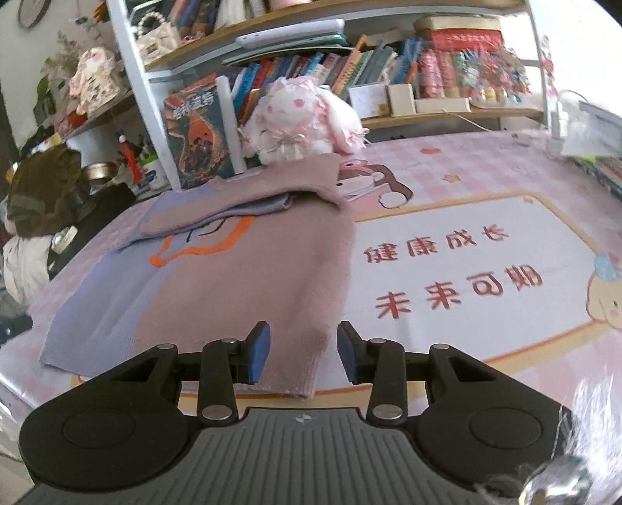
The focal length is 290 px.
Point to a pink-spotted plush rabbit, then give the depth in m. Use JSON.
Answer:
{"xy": [303, 117], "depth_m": 0.475}

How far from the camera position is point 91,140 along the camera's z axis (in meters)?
0.765

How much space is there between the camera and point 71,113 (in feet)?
1.952

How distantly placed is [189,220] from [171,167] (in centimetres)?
34.6

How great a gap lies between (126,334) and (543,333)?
308 millimetres

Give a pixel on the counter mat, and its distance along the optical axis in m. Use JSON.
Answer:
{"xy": [485, 218], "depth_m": 0.244}

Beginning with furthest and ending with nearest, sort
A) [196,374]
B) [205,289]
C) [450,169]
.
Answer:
[450,169] > [205,289] > [196,374]

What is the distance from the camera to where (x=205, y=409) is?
0.185ft

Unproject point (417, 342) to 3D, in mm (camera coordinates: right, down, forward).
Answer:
(71, 50, 161)

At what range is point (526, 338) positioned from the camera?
0.434ft

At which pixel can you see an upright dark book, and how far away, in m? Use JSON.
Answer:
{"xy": [198, 140], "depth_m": 0.563}

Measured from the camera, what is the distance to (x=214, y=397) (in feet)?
0.201

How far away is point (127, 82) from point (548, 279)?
89.5cm

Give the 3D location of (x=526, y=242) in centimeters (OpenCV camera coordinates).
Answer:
(19.8, -1.5, 19.8)

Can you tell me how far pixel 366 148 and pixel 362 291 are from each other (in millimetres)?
397

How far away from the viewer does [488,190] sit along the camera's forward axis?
0.284m

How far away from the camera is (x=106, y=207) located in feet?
2.081

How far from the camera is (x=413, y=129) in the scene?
55.6 centimetres

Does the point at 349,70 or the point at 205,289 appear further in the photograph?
the point at 349,70

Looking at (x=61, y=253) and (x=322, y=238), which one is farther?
(x=61, y=253)
